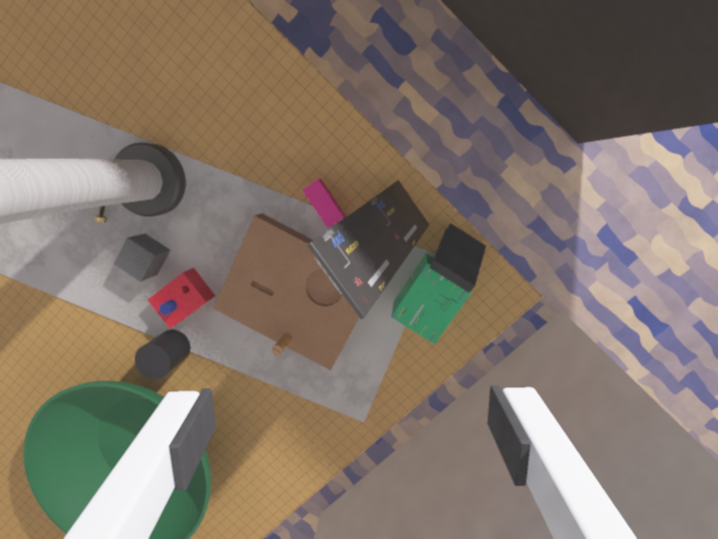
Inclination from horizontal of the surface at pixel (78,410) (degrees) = 47°
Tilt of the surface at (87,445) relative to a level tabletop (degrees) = 41°
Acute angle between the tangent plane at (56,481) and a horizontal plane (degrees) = 57°
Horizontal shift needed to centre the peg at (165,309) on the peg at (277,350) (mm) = 153 millimeters
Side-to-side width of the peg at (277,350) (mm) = 13 millimeters
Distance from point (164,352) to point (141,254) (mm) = 125 millimeters
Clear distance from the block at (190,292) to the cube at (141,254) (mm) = 21 millimeters
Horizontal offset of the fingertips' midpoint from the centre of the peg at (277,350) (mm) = 204 millimeters
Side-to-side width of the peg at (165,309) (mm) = 15 millimeters
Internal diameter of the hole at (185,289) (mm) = 10 millimeters
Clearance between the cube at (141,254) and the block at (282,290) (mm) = 89 millimeters
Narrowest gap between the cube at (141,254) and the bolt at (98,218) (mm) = 49 millimeters
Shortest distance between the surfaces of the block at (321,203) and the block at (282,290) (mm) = 25 millimeters
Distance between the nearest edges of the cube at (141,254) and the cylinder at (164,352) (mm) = 76 millimeters
